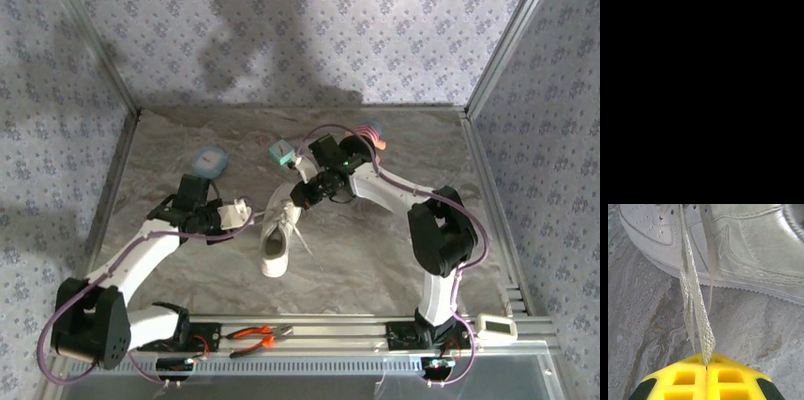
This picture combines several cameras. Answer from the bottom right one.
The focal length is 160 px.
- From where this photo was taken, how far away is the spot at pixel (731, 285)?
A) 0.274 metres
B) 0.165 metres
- B
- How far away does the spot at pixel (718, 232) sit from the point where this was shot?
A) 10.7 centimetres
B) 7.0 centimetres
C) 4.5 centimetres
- A
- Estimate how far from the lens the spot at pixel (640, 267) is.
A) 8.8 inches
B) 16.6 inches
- A
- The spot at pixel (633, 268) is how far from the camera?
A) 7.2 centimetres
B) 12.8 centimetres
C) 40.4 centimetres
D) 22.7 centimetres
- D
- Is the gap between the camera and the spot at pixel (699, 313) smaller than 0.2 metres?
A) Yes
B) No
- A
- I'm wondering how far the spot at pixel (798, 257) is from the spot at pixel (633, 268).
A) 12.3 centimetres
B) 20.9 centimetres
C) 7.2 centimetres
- B
